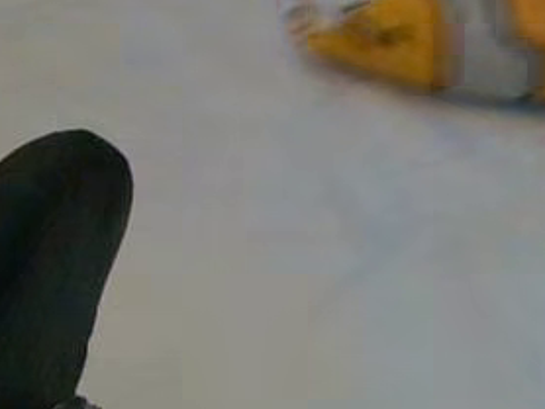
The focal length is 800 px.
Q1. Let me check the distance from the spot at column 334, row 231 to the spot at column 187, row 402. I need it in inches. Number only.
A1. 3.9

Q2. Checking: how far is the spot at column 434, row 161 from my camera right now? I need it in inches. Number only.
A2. 15.0

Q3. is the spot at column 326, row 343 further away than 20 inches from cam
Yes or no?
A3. No.

